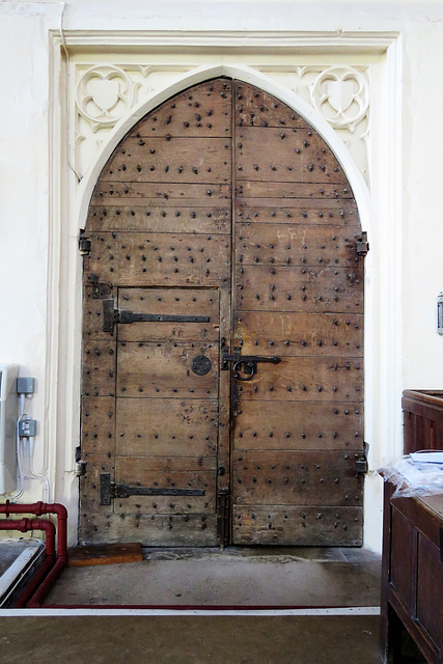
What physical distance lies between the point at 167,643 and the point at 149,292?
5.19 ft

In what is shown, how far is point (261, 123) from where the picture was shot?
2.64 m

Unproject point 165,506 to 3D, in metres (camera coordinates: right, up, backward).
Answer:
(-0.29, -0.91, -2.59)

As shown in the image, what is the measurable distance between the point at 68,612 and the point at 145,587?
406 mm

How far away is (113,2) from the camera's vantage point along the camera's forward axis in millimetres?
2490

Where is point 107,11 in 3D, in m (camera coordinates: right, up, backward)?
(-0.57, 1.60, -2.48)

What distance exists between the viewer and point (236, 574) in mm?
2342

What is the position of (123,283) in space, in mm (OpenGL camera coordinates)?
(-512, 253, -2613)

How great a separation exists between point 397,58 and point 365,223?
2.72ft

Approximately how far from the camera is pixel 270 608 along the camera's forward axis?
6.51ft

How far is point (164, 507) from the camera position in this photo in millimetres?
2592

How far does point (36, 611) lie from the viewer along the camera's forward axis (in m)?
1.90

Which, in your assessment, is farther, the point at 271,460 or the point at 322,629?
the point at 271,460

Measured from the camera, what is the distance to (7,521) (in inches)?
92.4

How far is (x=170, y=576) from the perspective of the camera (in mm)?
2305

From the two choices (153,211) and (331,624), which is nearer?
(331,624)

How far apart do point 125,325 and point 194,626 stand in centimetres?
143

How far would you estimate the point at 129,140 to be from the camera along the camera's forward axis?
2.65 m

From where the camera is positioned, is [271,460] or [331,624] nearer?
[331,624]

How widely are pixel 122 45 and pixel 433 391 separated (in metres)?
2.29

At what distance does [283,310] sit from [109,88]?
148 cm
